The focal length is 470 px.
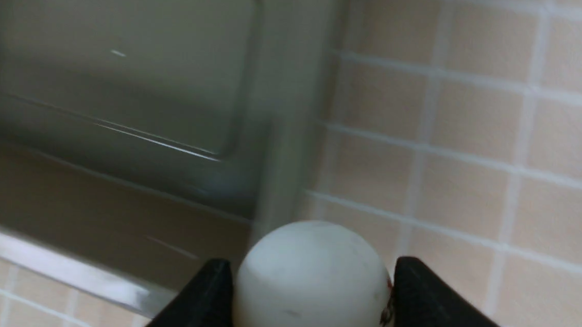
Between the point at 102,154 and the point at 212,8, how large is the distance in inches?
4.43

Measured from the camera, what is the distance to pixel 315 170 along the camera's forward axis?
0.856 ft

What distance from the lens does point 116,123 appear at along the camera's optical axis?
294 mm

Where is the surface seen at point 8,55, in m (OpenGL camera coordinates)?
(-0.188, 0.071, -0.315)

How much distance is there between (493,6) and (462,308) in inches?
7.83

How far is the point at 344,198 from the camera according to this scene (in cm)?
25.6

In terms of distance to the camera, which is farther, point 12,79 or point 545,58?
point 12,79

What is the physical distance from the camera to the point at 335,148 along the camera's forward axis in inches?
10.18

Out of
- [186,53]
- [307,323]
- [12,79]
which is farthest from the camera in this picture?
[12,79]

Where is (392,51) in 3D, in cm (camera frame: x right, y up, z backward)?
(5.5, 6.0, -25.2)

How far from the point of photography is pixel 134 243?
8.49 inches

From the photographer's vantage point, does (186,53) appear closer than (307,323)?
No

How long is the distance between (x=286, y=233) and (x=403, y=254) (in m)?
0.153

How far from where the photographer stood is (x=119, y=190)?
27.6cm

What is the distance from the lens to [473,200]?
24.0 centimetres

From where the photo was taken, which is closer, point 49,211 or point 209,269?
point 209,269

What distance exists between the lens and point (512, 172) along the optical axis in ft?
0.773

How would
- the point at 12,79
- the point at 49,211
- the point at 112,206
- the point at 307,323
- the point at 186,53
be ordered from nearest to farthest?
the point at 307,323
the point at 49,211
the point at 112,206
the point at 186,53
the point at 12,79

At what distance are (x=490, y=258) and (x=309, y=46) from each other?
0.148 m

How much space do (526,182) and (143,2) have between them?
0.241 meters

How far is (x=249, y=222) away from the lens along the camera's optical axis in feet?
0.879

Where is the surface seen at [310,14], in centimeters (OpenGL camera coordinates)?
(1.1, 8.3, -26.3)

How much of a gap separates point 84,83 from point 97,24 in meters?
0.038
